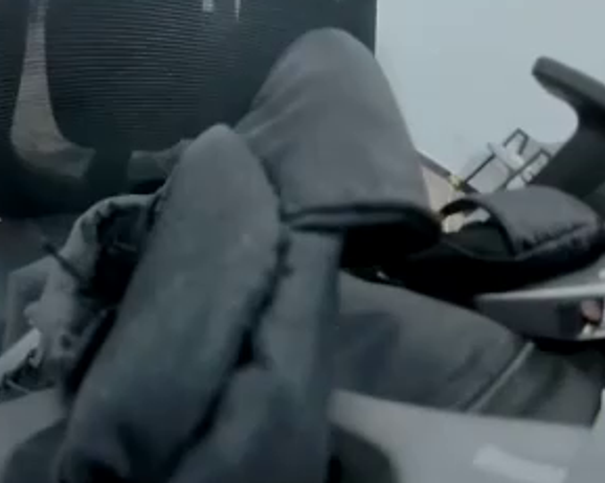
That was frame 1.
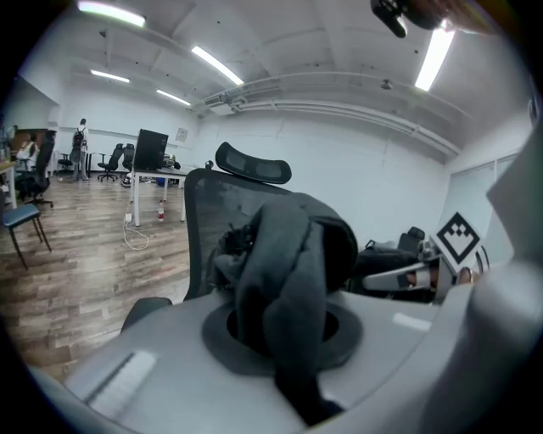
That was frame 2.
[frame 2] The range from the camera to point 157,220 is 1.578 m.
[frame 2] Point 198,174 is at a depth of 0.436 m.
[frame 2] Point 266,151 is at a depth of 3.242 m.
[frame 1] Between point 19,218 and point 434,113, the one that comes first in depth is point 19,218.
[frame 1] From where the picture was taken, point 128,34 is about 0.200 m away.
